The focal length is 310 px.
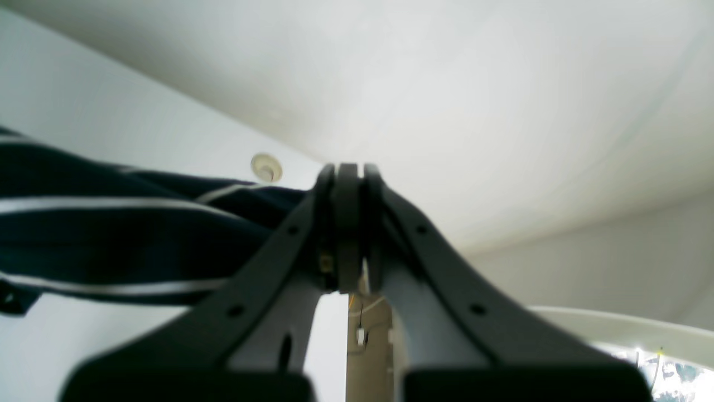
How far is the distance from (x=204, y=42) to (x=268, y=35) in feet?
0.363

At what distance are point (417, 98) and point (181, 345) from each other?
0.616m

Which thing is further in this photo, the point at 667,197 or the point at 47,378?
the point at 667,197

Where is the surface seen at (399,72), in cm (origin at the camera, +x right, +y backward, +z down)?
(7.6, -55.9, -23.5)

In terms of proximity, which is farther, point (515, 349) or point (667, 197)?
point (667, 197)

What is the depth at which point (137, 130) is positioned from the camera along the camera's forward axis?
1.474ft

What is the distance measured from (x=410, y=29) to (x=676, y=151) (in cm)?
69.3

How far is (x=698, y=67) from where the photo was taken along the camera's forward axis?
52.0cm

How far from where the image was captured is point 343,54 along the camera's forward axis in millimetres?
531

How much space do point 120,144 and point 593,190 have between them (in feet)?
3.451

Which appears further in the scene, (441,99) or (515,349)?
(441,99)

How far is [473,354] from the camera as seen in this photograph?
0.052 meters

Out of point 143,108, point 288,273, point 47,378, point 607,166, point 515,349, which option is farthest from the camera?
point 607,166

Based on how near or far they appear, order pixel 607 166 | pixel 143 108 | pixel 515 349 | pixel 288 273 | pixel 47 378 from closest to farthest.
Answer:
pixel 515 349 → pixel 288 273 → pixel 47 378 → pixel 143 108 → pixel 607 166

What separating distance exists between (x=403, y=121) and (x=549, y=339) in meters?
0.634

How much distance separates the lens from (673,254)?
0.821 metres

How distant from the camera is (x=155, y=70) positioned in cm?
52.7

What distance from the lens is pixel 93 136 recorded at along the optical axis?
40.8 cm

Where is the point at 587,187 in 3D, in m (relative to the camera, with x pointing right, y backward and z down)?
(0.615, -0.815, -0.038)

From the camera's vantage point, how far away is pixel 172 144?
477mm

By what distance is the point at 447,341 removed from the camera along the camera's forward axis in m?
0.060

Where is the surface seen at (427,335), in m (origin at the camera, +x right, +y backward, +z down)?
(0.016, -0.071, 0.031)

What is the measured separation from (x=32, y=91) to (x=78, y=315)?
0.287 m
